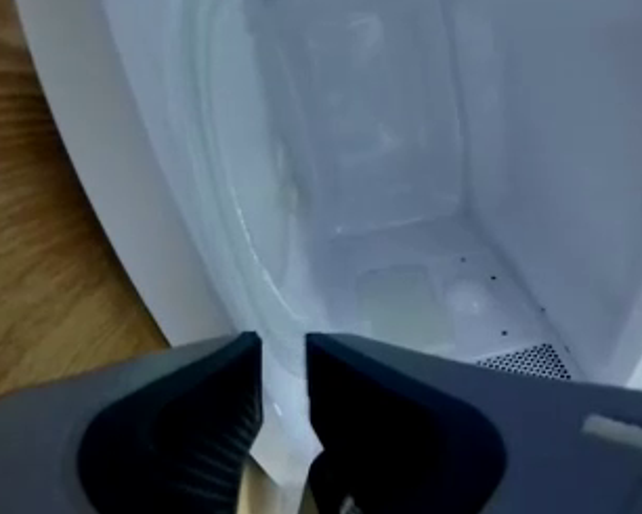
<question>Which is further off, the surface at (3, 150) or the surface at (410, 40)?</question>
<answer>The surface at (410, 40), by depth.</answer>
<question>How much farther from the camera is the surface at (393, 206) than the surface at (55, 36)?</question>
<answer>My estimate is 26 cm.</answer>
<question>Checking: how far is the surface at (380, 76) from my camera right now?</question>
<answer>Maybe 25 cm.</answer>
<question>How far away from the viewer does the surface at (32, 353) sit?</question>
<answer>6 cm, roughly.</answer>
